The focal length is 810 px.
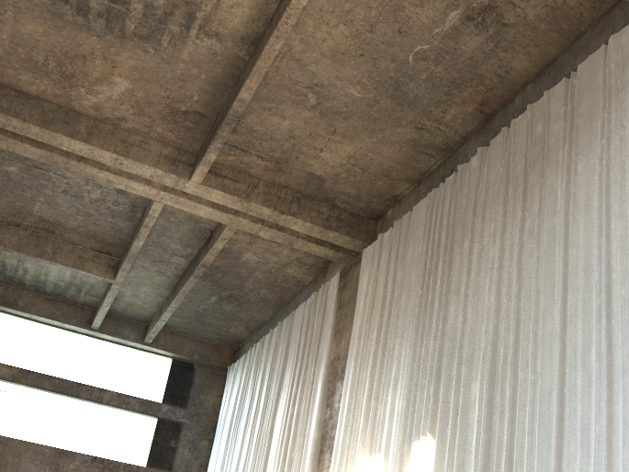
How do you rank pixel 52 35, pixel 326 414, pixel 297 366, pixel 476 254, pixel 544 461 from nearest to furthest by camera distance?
pixel 544 461 → pixel 476 254 → pixel 52 35 → pixel 326 414 → pixel 297 366

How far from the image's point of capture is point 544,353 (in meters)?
8.65

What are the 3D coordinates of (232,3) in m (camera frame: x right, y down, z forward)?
(-1.08, -3.11, 11.24)

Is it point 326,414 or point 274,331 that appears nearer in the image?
point 326,414

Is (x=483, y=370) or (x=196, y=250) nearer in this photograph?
(x=483, y=370)

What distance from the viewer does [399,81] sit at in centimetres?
1200

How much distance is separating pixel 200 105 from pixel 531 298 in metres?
6.58

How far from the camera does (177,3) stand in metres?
11.4

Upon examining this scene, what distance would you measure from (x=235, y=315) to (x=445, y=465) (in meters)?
11.8

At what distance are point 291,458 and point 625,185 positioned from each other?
30.4ft

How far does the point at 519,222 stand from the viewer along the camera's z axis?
1009 cm

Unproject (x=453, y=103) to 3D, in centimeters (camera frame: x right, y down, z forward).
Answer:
(209, -198, 1221)

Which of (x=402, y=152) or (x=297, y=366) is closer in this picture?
(x=402, y=152)

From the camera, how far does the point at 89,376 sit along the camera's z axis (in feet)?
162

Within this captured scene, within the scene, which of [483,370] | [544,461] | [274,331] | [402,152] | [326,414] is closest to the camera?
[544,461]

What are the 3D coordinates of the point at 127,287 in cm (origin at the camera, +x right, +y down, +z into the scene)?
(-467, 132, 2051)

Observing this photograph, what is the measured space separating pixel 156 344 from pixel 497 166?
13757 millimetres

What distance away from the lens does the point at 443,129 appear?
12.8 metres

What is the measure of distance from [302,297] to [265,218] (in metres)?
4.05

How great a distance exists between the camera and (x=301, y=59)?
11966mm

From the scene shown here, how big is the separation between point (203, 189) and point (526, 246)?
673 cm

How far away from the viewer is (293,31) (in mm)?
11502

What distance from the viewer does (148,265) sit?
754 inches
